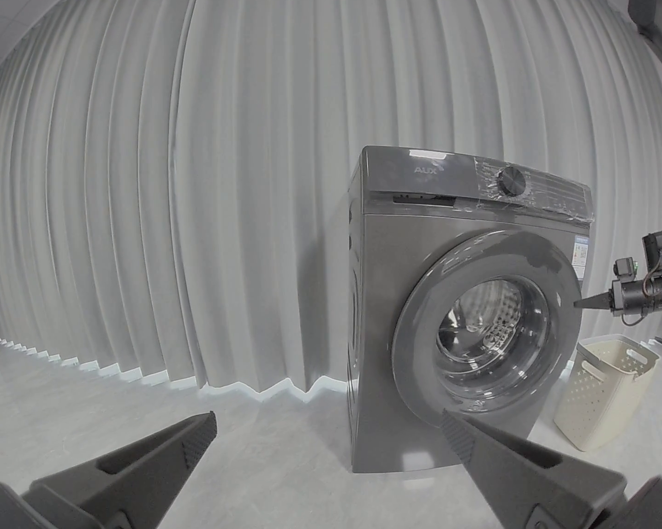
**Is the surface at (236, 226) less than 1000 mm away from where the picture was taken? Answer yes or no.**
yes

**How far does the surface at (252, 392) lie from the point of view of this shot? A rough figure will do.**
929 mm

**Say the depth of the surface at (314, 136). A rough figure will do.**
850 mm

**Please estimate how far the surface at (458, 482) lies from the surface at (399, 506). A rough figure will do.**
199 mm

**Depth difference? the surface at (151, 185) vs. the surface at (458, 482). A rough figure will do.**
321 mm

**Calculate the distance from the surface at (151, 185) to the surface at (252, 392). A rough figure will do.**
971 mm

